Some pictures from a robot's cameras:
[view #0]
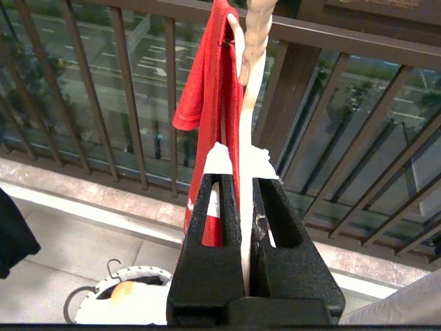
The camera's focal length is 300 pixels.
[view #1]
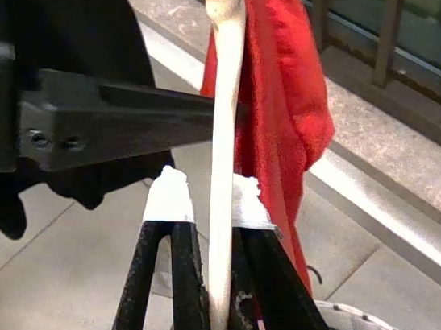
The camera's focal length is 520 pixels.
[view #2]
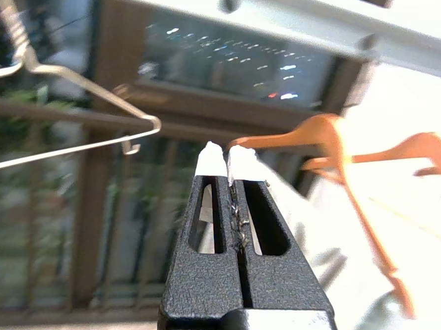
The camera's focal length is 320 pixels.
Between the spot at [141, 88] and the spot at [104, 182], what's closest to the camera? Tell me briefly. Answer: The spot at [141, 88] is nearer.
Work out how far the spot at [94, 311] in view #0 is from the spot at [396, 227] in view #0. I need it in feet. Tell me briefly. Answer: ~3.5ft
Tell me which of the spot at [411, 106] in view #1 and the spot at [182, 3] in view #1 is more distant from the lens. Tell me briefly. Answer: The spot at [182, 3] in view #1 lies farther out.
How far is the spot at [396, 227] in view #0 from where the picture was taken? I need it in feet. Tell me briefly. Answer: Around 3.6ft.
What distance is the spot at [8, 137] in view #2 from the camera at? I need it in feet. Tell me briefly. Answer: Close to 2.6ft.
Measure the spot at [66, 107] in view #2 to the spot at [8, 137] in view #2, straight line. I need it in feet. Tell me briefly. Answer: 0.6ft
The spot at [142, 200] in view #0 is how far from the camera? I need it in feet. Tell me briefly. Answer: I'd say 4.2ft.
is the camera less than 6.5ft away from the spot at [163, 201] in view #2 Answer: Yep.
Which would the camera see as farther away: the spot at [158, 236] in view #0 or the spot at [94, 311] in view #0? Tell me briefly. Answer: Looks like the spot at [158, 236] in view #0.
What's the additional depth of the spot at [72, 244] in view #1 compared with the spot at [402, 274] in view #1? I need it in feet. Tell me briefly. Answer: About 0.6ft.
